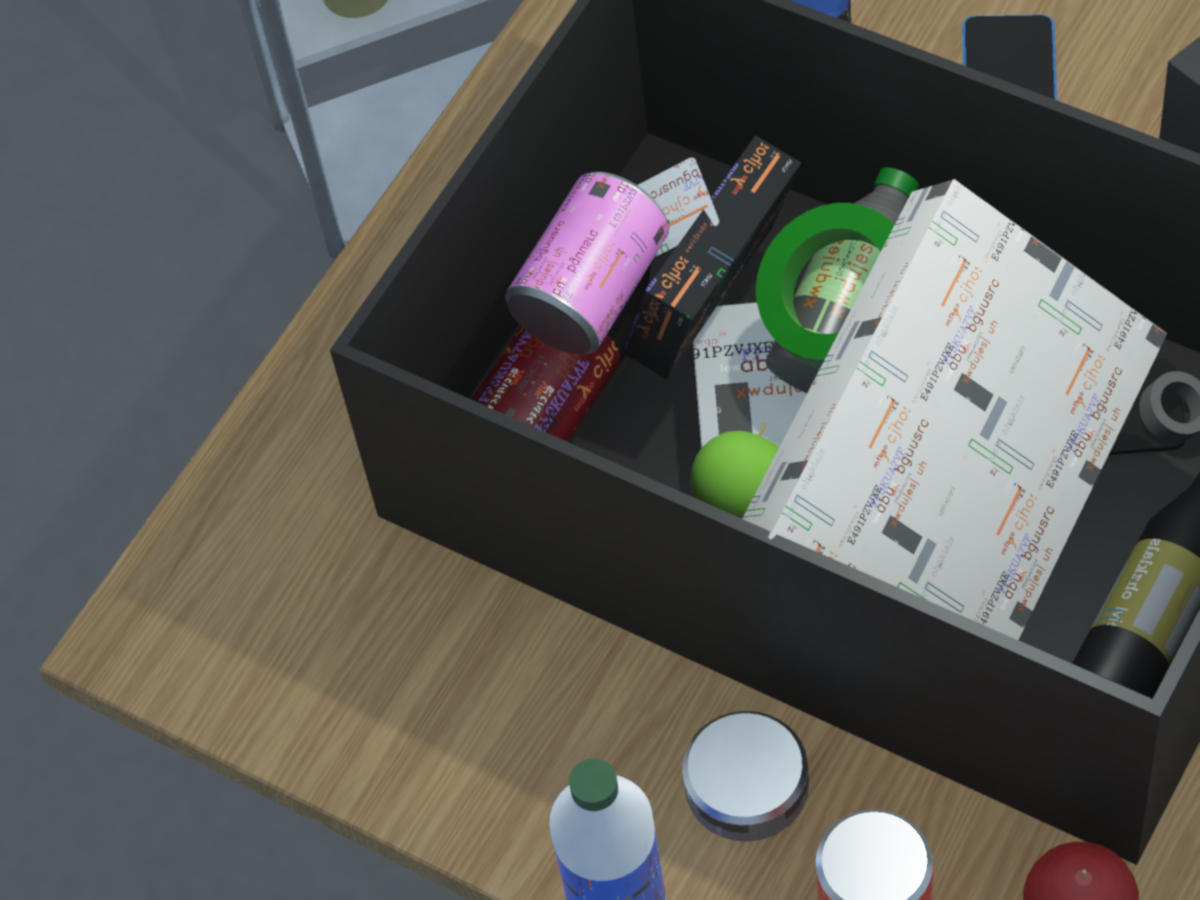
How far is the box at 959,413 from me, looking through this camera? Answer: 2.00 meters
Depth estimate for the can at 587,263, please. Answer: 2.09 meters
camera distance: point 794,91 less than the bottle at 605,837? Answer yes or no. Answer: No
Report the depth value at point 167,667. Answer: 2.18 meters
